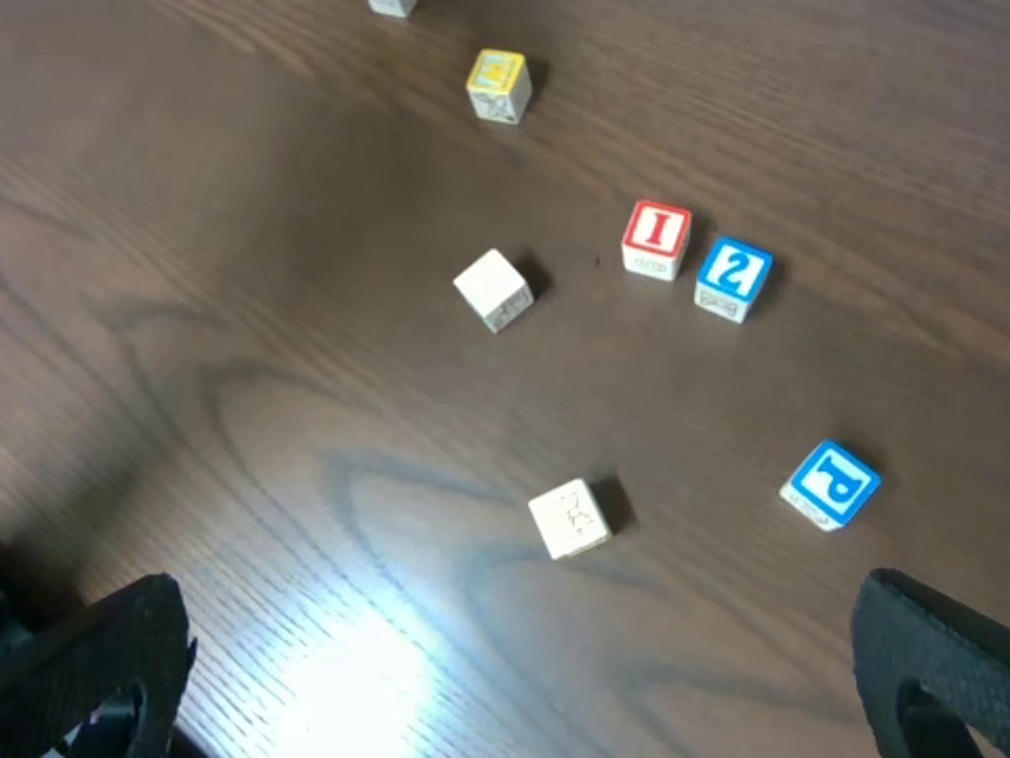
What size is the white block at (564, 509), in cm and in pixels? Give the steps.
Actual size ≈ 3.2 cm
Opposite edges: (554, 488), (583, 549)
Size in the image = sqrt((583 - 554)^2 + (549 - 488)^2) = 68 px
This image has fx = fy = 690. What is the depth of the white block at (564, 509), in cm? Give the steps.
Depth = focal length * actual size / size in the image = 690 * 3.2 / 68 = 32.5 cm
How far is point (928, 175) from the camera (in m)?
0.375
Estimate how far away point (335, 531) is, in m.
0.386
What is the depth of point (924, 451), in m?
0.335
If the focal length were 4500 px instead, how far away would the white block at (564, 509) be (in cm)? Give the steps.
Depth = focal length * actual size / size in the image = 4500 * 3.2 / 68 = 211.8 cm
